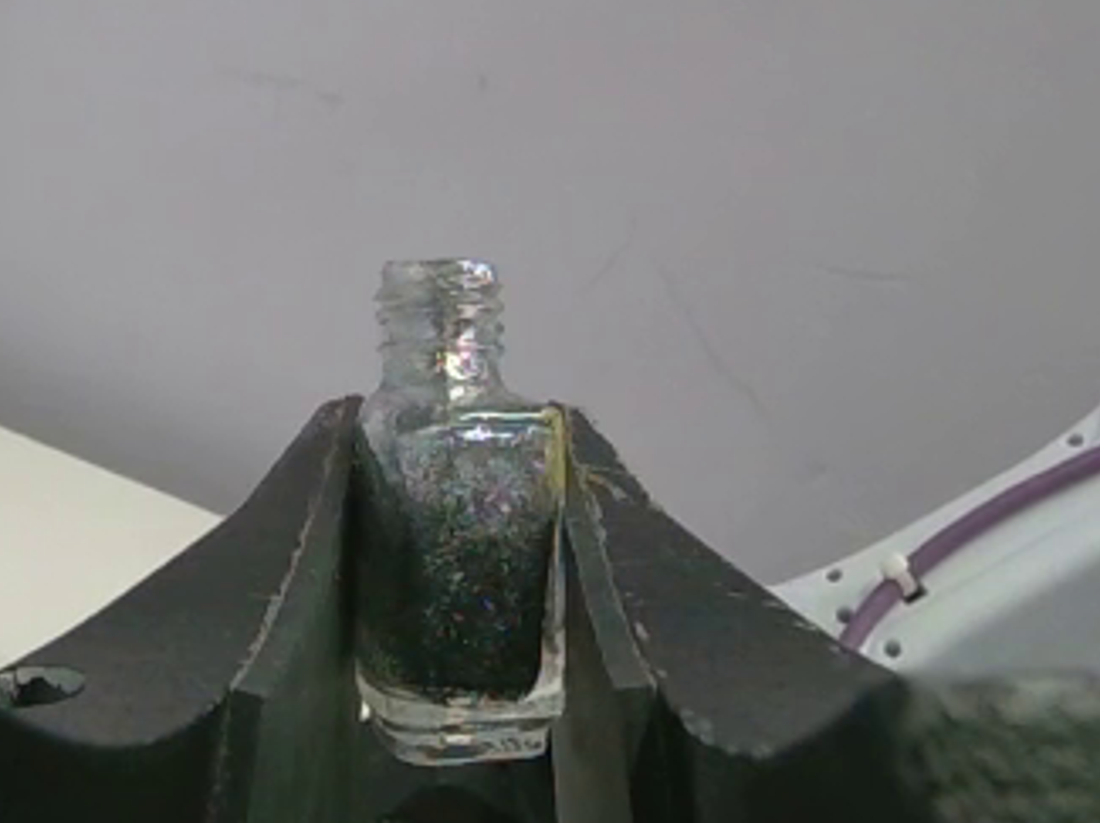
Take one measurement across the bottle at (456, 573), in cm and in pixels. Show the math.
Physical size ≈ 5.0 cm
Edge pixels: (456, 262), (456, 760)
Size in the image = 760 − 262 = 498 px
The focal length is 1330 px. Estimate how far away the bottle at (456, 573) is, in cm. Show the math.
Distance = focal length × physical size / size in the image = 1330 × 5.0 / 498 = 13.4 cm
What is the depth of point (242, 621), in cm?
8.7
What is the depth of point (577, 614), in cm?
10.3
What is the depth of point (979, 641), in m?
0.416
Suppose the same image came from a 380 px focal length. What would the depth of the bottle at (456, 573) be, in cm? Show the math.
Distance = focal length × physical size / size in the image = 380 × 5.0 / 498 = 3.8 cm
